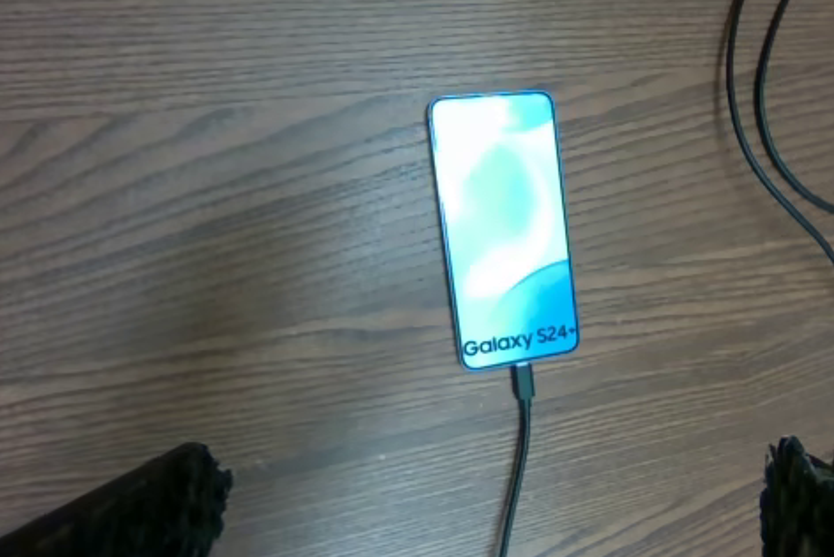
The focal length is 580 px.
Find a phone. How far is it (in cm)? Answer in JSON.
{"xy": [495, 149], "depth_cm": 33.2}
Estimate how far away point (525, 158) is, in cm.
33.7
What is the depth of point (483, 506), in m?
0.35
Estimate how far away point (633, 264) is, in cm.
37.1
